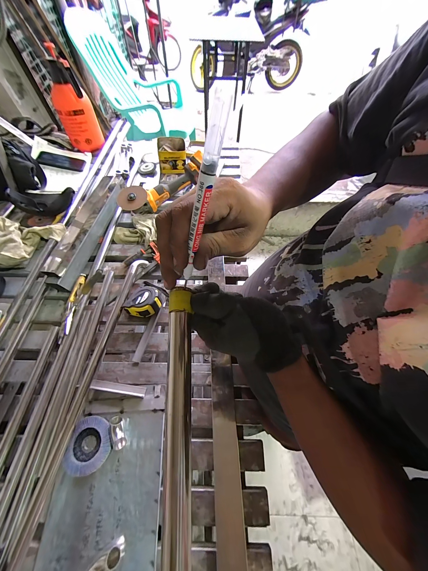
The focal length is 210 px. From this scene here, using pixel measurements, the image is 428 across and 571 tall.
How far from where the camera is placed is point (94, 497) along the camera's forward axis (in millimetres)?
381

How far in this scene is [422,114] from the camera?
172mm

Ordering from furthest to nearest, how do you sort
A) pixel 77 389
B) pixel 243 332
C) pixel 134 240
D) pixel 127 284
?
pixel 134 240, pixel 127 284, pixel 77 389, pixel 243 332

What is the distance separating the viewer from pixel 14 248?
1.987 ft

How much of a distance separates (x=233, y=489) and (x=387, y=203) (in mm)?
523

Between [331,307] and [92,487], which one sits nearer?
[331,307]

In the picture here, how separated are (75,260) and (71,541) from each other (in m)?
0.591

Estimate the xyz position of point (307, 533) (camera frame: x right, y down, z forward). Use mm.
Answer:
(435, 1155, 958)

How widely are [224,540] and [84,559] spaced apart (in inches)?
9.22

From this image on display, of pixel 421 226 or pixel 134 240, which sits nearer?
pixel 421 226

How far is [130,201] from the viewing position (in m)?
0.683

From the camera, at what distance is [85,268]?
0.644 meters

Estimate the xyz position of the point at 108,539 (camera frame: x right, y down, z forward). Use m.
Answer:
(-0.182, 0.439, 0.356)

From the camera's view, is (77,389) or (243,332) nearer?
(243,332)

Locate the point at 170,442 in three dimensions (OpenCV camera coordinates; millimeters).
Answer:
(-42, 152, 198)

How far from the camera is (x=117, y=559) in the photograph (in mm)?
334

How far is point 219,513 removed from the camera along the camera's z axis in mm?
373

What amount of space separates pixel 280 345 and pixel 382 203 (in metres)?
0.172

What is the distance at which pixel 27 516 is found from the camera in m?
0.354

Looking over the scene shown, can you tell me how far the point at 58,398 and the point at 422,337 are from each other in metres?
0.610

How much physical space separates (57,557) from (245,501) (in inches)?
12.90

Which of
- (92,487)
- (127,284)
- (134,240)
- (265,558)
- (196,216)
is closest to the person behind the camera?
(196,216)

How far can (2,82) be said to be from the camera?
91.8cm
